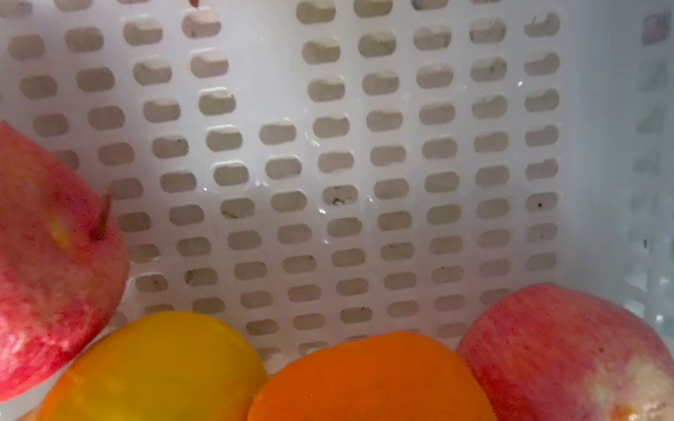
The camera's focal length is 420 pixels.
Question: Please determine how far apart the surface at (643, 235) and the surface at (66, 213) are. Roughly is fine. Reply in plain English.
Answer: I'd say 15 cm.

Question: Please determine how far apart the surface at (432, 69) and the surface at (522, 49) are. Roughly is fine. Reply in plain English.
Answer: I'd say 3 cm.

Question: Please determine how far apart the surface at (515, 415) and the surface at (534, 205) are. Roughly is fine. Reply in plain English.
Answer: I'd say 7 cm.

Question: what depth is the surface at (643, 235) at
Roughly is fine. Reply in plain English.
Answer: Around 12 cm.

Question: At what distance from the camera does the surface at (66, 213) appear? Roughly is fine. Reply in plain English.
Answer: Somewhere near 11 cm.

